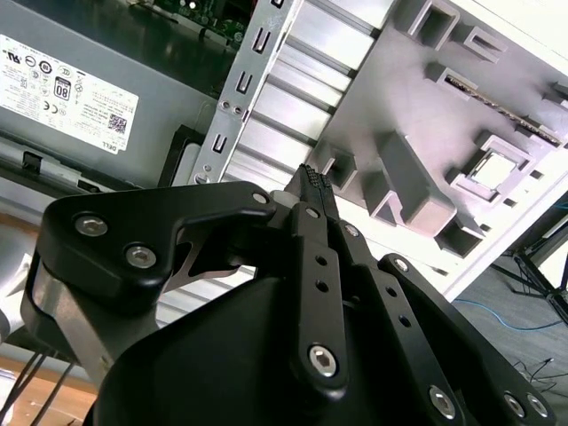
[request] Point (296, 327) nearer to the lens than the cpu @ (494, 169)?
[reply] Yes.
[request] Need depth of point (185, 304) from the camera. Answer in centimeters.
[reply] 51.3 cm.
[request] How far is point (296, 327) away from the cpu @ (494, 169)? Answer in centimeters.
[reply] 37.0 cm.
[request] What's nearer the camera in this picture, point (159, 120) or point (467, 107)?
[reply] Point (159, 120).
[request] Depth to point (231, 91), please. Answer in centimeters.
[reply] 18.4 cm.
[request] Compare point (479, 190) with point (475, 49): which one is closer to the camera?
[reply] Point (475, 49).
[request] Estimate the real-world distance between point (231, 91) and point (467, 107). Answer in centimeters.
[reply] 26.6 cm.
